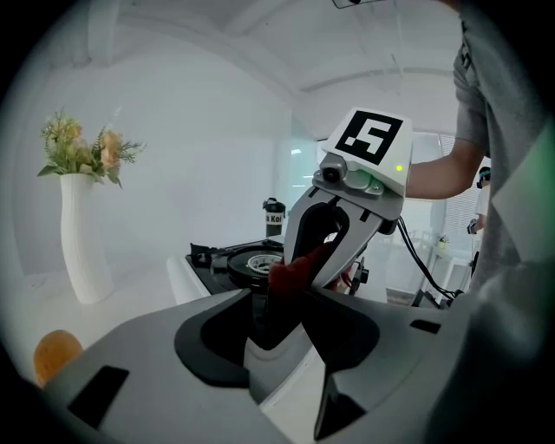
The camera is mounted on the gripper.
is the surface at (283, 218) more distant from the lens than the surface at (303, 127)
Reply YES or NO. NO
what is distance of the surface at (313, 260) to the camera
Tell me briefly. Approximately 12.7 cm.
Camera distance of the surface at (169, 195)? Tell me briefly. Depth: 67.2 cm.
Would you say the surface at (259, 128) or the surface at (296, 136) is farther from the camera? Tell me briefly. The surface at (296, 136) lies farther out.
What's the range from the camera to the surface at (297, 178)? Tell me briefly. 169.5 cm, roughly.
